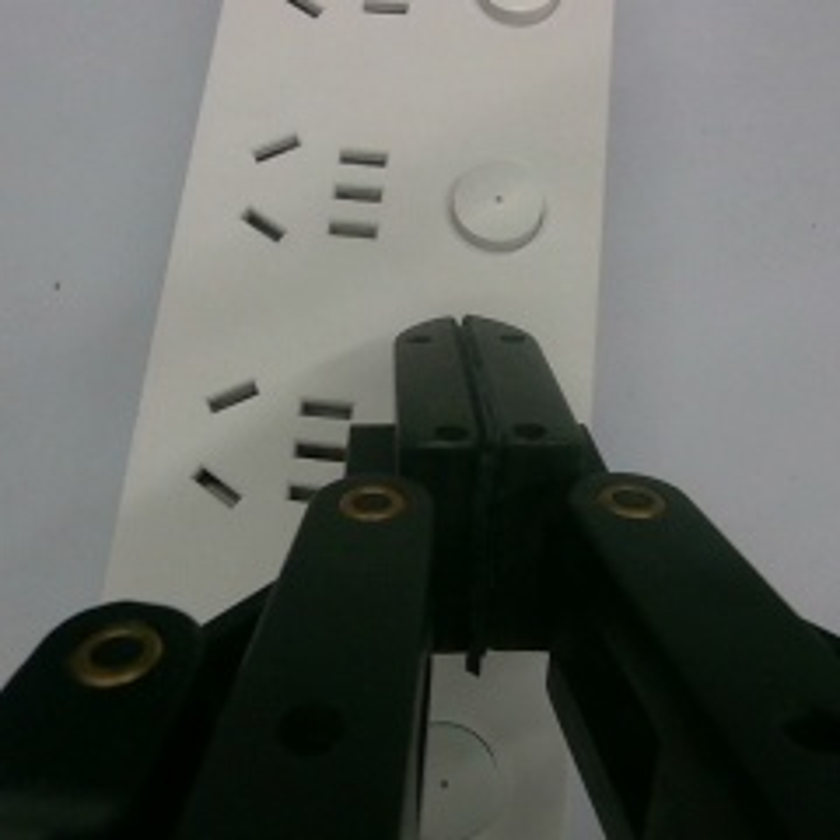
Question: the depth at the long white plastic power strip?
A: 40 centimeters B: 12 centimeters C: 74 centimeters D: 22 centimeters
Answer: B

Question: Find the depth of the round button at (x=495, y=190).
A: 12 centimeters B: 8 centimeters
Answer: A

Question: Check whether the round button at (x=495, y=190) measures more than 3 centimeters from side to side.
A: Yes B: No
Answer: B

